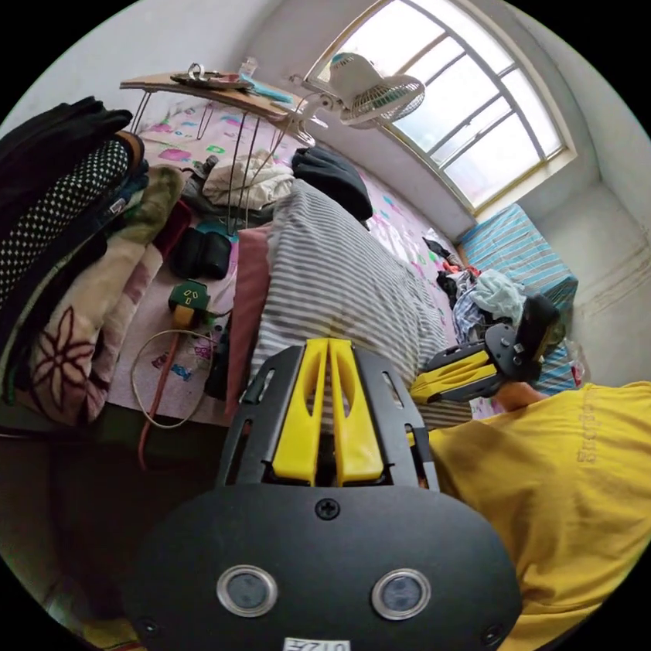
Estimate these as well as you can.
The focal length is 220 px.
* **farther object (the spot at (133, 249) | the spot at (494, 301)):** spot at (494, 301)
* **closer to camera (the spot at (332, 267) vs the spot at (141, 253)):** spot at (332, 267)
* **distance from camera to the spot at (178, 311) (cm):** 40.3
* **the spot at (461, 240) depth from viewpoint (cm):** 237.9
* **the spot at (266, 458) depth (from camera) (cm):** 6.0
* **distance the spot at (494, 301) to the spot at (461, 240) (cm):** 164.6
